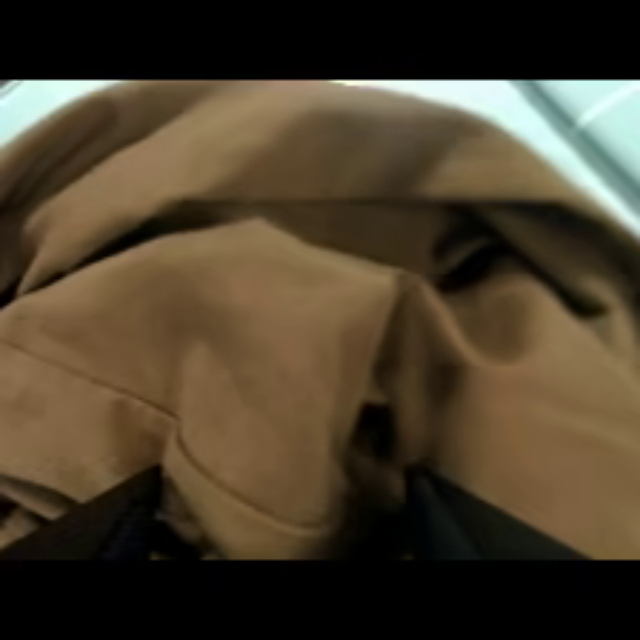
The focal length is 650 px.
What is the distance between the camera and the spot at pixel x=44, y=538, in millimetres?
Looks like 139 mm.
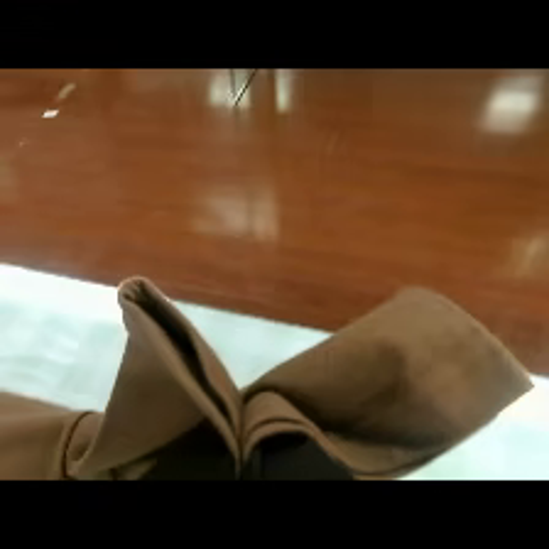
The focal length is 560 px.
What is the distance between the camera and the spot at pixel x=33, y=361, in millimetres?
Looks like 761 mm.
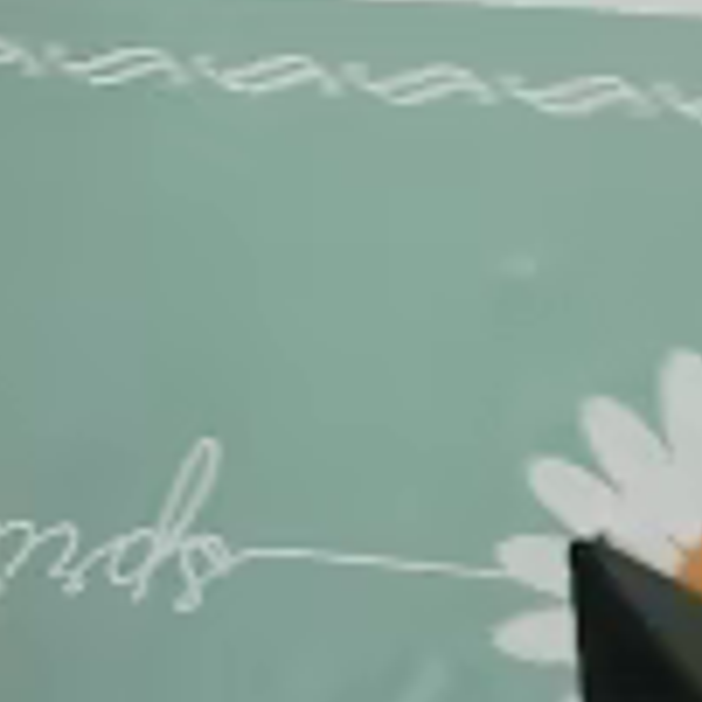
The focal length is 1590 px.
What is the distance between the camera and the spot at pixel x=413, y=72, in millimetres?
Looks like 371 mm.
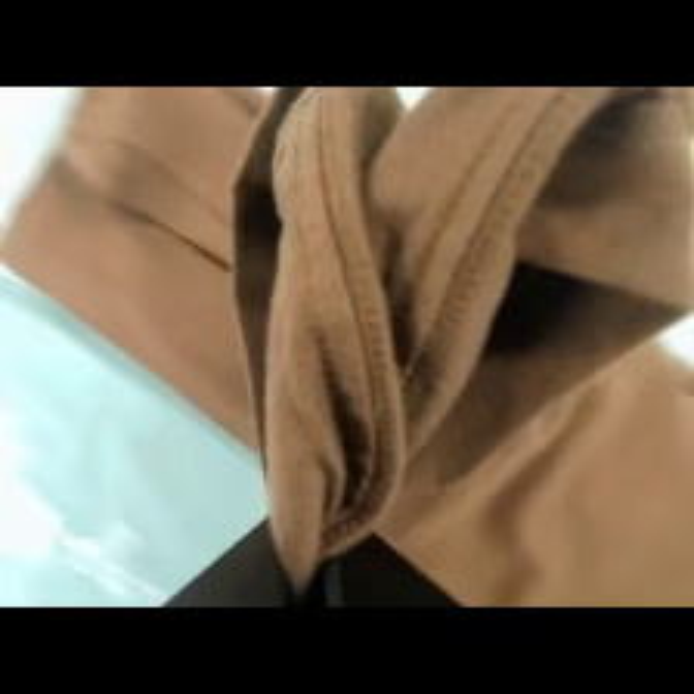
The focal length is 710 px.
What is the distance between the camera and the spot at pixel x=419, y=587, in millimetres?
Looks like 141 mm.
